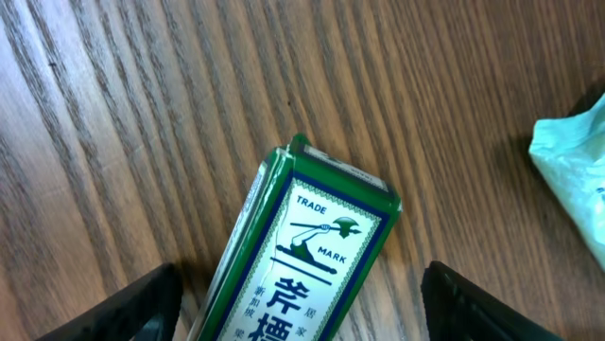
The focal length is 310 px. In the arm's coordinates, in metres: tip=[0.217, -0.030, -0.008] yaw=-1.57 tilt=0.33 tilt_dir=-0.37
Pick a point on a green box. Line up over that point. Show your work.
Green box: at (322, 208)
Spot straight below the gripper: (300, 280)
Gap right in the image: about 0.004 m
Gap up in the image: about 0.026 m
Image right, in the arm's axes = (cos(yaw), sin(yaw)) = (cos(-1.57), sin(-1.57)) = (0.001, -1.000)
Image up, in the arm's axes = (-sin(yaw), cos(yaw)) = (1.000, 0.001)
Move = gap right * image right + gap up * image up = 0.004 * (0.001, -1.000) + 0.026 * (1.000, 0.001) = (0.026, -0.004) m
New position = tip + move = (0.217, -0.030) + (0.026, -0.004) = (0.243, -0.034) m
Distance to move = sqrt(0.026^2 + (-0.004)^2) = 0.026 m
Lined up already (within 0.02 m)? 0.026 >= 0.02, so no
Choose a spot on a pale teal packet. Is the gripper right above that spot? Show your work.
Pale teal packet: at (568, 142)
Spot straight below the gripper: (300, 280)
Gap right in the image: about 0.078 m
Gap up in the image: about 0.044 m
Image right, in the arm's axes = (cos(yaw), sin(yaw)) = (cos(-1.57), sin(-1.57)) = (0.001, -1.000)
Image up, in the arm's axes = (-sin(yaw), cos(yaw)) = (1.000, 0.001)
Move = gap right * image right + gap up * image up = 0.078 * (0.001, -1.000) + 0.044 * (1.000, 0.001) = (0.044, -0.078) m
New position = tip + move = (0.217, -0.030) + (0.044, -0.078) = (0.261, -0.108) m
Distance to move = sqrt(0.044^2 + (-0.078)^2) = 0.090 m
Lined up (within 0.02 m)? 0.090 >= 0.02, so no
